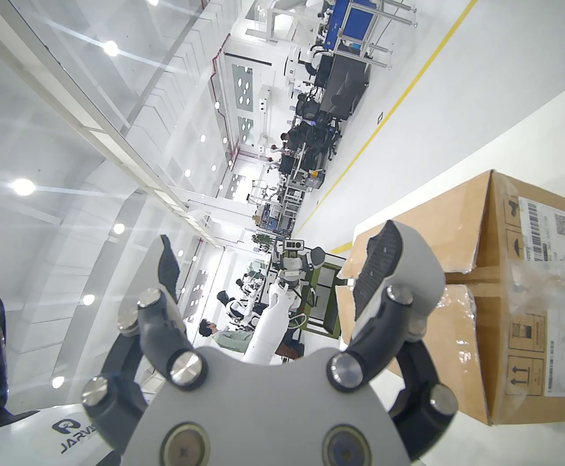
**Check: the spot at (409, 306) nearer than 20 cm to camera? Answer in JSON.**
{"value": true}

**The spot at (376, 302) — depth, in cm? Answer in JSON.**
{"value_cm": 7.4}

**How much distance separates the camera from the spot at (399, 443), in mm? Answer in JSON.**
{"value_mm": 43}

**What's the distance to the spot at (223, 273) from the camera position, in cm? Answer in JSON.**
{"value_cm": 656.0}

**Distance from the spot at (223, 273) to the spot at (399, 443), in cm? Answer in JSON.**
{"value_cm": 687.1}

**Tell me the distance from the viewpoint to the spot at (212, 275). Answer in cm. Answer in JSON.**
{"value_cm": 652.0}

